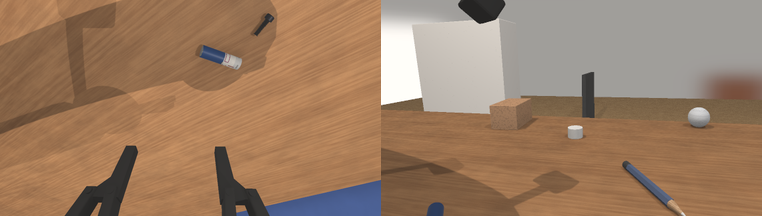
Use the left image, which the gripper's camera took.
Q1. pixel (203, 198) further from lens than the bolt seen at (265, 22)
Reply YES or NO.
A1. YES

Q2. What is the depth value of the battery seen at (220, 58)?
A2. The camera is 18.7cm from the battery seen at (220, 58).

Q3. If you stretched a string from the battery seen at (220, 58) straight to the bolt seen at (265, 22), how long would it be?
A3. Approximately 5.8cm.

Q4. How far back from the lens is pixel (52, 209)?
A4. The depth is 48.4cm.

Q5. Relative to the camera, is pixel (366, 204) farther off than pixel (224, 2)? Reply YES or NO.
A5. YES

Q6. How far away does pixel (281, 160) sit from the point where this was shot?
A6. Approximately 33.7cm.

